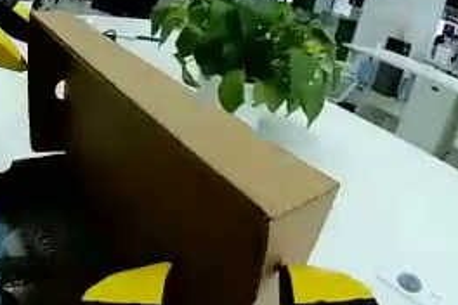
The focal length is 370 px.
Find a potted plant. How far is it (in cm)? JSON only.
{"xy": [271, 56], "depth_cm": 62.4}
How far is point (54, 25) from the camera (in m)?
0.261
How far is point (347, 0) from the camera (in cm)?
565.8
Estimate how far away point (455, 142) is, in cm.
291.1
